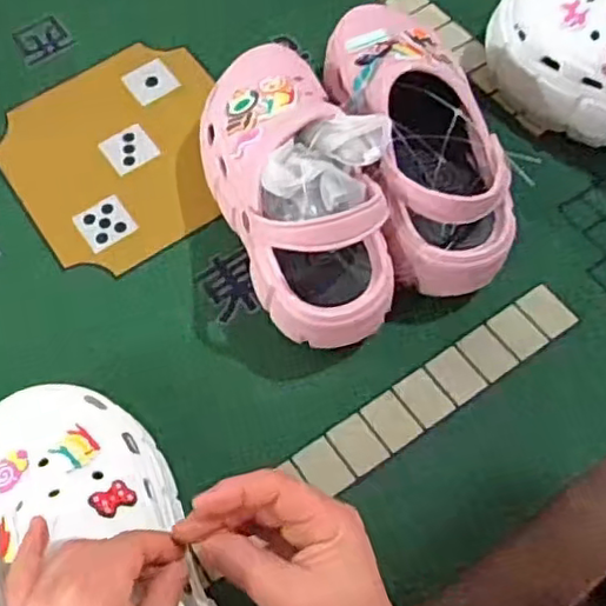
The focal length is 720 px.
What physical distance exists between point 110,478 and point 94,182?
11.59 inches

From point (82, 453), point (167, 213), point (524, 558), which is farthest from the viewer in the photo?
point (167, 213)

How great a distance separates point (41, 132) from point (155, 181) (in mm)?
128

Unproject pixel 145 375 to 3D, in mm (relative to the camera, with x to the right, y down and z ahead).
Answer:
(-126, 58, 556)

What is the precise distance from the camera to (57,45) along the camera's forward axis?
0.692 metres

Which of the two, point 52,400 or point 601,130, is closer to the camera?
point 52,400

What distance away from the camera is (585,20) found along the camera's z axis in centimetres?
61.5

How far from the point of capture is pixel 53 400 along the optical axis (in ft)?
1.529

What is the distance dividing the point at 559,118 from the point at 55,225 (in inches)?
17.63

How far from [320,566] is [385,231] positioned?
26.8 cm

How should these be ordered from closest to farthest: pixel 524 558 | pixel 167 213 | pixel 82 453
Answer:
pixel 82 453, pixel 524 558, pixel 167 213

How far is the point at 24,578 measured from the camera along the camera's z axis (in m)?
0.350

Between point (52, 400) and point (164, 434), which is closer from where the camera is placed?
point (52, 400)

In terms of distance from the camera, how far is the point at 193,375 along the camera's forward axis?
557 millimetres

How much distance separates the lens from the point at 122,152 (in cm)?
63.7

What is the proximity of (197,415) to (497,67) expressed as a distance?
1.378ft

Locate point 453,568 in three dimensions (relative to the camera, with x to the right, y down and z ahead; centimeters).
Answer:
(10.1, 18.4, 51.8)

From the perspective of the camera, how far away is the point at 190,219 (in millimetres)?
607

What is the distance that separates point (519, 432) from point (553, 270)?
0.457 feet

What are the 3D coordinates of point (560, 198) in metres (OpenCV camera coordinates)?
(0.208, -0.087, 0.619)

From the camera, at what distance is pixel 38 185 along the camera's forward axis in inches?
24.27

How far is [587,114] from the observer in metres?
0.632

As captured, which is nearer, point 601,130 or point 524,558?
point 524,558
